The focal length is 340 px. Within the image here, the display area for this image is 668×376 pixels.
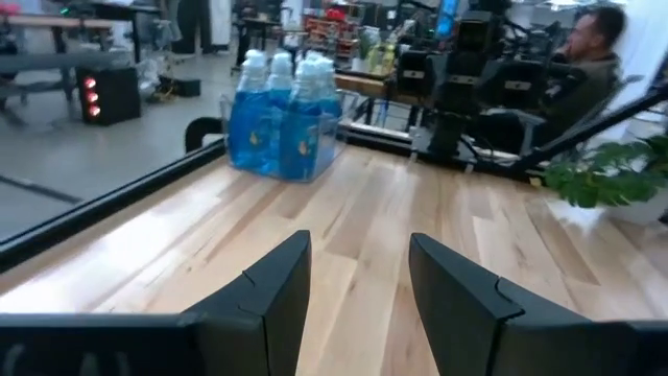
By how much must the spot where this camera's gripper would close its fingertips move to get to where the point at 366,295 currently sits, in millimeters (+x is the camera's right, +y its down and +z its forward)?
(19, 78, 207)

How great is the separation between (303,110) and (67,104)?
3996mm

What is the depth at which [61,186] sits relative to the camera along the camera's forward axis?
6.715 ft

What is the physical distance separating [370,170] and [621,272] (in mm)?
369

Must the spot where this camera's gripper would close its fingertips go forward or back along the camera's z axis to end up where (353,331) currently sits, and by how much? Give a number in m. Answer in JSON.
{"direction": "forward", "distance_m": 0.167}

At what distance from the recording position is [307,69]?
0.472 metres

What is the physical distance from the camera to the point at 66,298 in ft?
0.876

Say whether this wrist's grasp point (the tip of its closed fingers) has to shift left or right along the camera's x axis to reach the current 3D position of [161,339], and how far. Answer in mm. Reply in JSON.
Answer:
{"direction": "left", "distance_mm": 28}

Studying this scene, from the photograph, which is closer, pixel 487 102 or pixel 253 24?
pixel 487 102

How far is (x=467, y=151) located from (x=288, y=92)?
38.0 cm

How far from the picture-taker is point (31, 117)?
9.837 feet

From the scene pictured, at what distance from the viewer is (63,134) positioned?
2781 millimetres

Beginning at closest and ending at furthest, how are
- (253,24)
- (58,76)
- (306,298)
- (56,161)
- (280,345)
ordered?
(280,345)
(306,298)
(56,161)
(58,76)
(253,24)

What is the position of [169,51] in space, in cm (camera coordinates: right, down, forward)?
(-225.3, -188.5, 453.1)

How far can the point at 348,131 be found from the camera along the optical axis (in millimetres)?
724

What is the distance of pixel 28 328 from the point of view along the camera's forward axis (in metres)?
0.034

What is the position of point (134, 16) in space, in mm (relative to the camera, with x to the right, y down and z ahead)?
(-2366, -2047, 3910)

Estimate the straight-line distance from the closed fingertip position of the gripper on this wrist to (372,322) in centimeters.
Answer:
20.1

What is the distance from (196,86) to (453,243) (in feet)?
14.927

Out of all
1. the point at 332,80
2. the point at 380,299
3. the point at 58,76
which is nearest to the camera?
the point at 380,299

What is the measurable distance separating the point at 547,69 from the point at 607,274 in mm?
263

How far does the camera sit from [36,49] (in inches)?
115.50

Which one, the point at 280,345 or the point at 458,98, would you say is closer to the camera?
the point at 280,345

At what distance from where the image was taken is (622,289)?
372mm

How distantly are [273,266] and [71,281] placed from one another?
30.0 cm

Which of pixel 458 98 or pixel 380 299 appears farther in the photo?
pixel 458 98

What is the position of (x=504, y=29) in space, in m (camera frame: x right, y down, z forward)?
(0.235, -0.226, 0.468)
